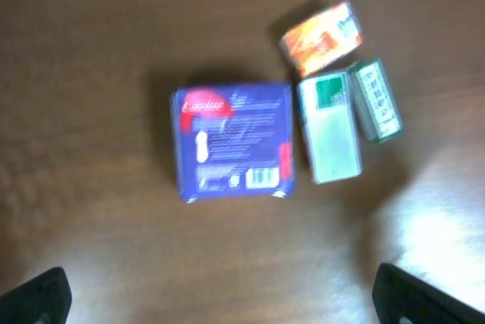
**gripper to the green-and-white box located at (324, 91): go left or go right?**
Right.

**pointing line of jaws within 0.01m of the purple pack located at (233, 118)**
No.

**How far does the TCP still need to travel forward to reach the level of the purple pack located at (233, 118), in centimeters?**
Approx. 24.4cm.

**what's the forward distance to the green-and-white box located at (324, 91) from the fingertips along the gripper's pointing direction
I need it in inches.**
Approx. 11.5in.

